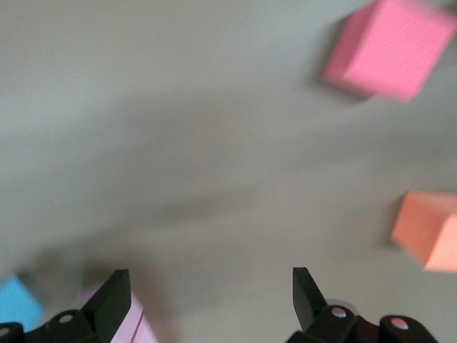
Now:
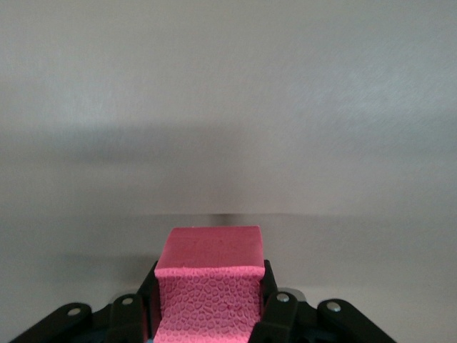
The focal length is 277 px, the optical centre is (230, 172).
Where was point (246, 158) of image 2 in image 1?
[93, 149]
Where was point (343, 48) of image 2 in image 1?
[128, 56]
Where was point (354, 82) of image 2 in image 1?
[144, 78]
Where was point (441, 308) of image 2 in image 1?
[263, 217]
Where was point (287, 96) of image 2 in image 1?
[103, 99]
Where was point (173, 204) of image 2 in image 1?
[59, 193]
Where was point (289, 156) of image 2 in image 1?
[121, 140]
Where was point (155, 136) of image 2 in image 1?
[26, 150]
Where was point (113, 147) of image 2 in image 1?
[1, 165]
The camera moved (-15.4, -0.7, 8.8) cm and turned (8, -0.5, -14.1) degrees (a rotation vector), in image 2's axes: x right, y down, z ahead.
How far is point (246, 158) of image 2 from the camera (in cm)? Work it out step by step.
Same point in image 1: (93, 149)
Lens distortion: small
With the camera's turn undone = (93, 149) rotated by (-8, 0.5, 14.1) degrees = (102, 155)
Parallax in x = 102 - 246 = -144 px
Pixels from centre = 102 - 230 = -128 px
Depth = (focal length × move right - pixels from centre × move ahead) / parallax = (277 × (-15.4) - (-128) × 8.8) / (-144) = (-4265.8 - (-1126.4)) / (-144) = -3139.4 / (-144) = 21.8 cm
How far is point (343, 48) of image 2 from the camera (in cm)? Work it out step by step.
Same point in image 1: (128, 56)
Lens distortion: small
With the camera's turn undone = (128, 56) rotated by (-8, 0.5, 14.1) degrees = (161, 80)
Parallax in x = 161 - 343 = -182 px
Pixels from centre = 161 - 230 = -69 px
Depth = (focal length × move right - pixels from centre × move ahead) / parallax = (277 × (-15.4) - (-69) × 8.8) / (-182) = (-4265.8 - (-607.2)) / (-182) = -3658.6 / (-182) = 20.1 cm
